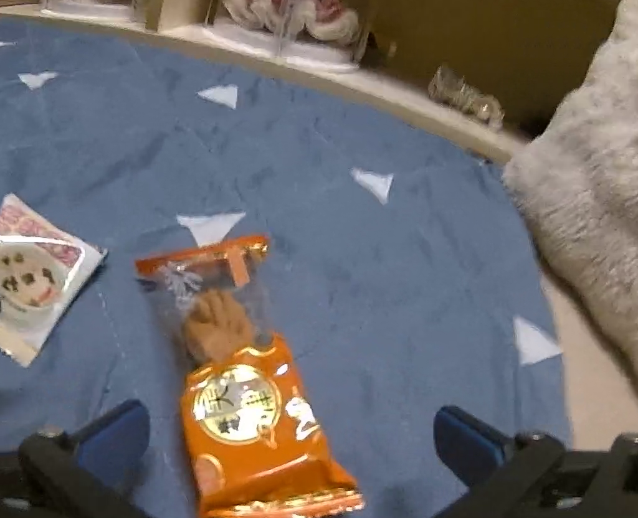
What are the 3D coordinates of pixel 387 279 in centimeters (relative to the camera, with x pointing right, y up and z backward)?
(3.8, -1.1, -25.5)

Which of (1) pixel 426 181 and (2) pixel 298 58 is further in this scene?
(2) pixel 298 58

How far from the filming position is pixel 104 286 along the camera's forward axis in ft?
0.649

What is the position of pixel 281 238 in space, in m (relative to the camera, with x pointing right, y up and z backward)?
(-0.021, 0.012, -0.255)

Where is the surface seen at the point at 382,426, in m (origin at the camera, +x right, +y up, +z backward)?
(0.027, -0.070, -0.186)

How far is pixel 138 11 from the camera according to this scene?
0.470 metres

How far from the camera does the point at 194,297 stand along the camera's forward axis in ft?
0.611

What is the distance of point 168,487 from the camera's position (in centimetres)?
14.2

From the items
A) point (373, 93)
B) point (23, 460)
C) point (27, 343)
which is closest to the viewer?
point (23, 460)

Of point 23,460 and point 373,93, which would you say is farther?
point 373,93

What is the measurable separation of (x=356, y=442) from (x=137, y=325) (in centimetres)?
10.6

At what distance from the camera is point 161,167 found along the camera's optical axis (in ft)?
0.895

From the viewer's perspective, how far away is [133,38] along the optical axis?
436 mm

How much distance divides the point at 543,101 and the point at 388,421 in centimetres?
64.3

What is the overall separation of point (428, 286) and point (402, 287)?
0.058 ft

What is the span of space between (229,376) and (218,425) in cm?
1.9

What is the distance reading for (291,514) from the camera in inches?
5.30

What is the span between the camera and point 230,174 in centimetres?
28.6

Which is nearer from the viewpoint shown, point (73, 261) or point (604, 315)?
point (73, 261)

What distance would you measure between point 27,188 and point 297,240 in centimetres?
15.9

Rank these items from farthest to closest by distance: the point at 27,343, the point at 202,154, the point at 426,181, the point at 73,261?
the point at 426,181 → the point at 202,154 → the point at 73,261 → the point at 27,343

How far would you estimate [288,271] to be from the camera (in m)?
0.238

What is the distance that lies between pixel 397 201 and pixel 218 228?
0.131 meters
